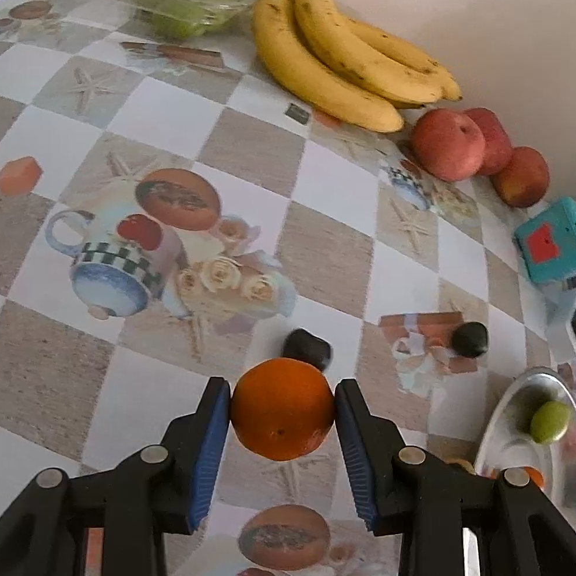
The orange measures 35 mm across.
Along the camera's viewing axis, the bananas is 243 mm out.
In this photo, of the orange and the checkered tablecloth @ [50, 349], the more distant one is the checkered tablecloth.
